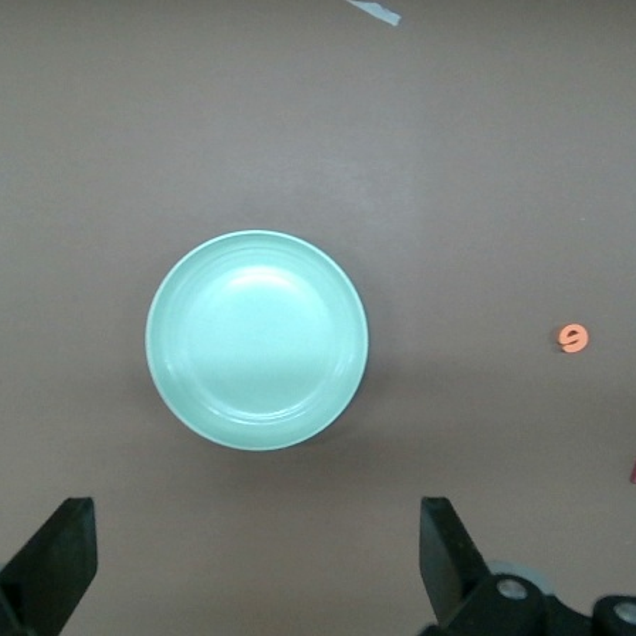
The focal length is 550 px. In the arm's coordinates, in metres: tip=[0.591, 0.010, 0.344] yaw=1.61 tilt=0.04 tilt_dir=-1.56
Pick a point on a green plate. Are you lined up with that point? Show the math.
Green plate: at (257, 340)
Going straight down, the gripper lands at: (299, 336)
Gap right in the picture ≈ -0.038 m
Gap up in the picture ≈ -0.004 m
Picture right, in the arm's axes = (cos(yaw), sin(yaw)) = (cos(1.61), sin(1.61)) = (-0.039, 0.999)
Picture up, in the arm's axes = (-sin(yaw), cos(yaw)) = (-0.999, -0.039)
Move = gap right × picture right + gap up × picture up = -0.038 × (-0.039, 0.999) + (-0.004) × (-0.999, -0.039) = (0.005, -0.038) m
Target = tip + move = (0.591, 0.010) + (0.005, -0.038) = (0.596, -0.028) m
Distance to move = √(0.005² + (-0.038)²) = 0.038 m
Lined up (within 0.02 m)? 0.038 ≥ 0.02, so no
